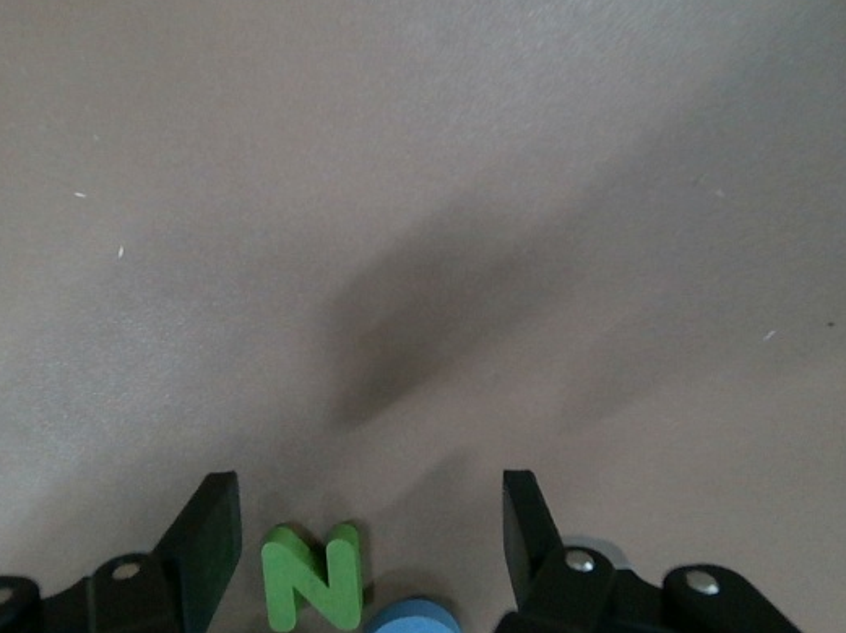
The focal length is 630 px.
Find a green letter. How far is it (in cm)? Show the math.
Position in the image: (297, 577)
Endpoints: (264, 580), (362, 576)
Size in pixels = √((362 − 264)² + (580 − 576)²) = 98 px
Physical size ≈ 3.1 cm
Distance = focal length × physical size / size in pixels = 630 × 3.1 / 98 = 19.9 cm
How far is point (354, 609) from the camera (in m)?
0.198
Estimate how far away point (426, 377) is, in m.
0.192
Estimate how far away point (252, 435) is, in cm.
19.7
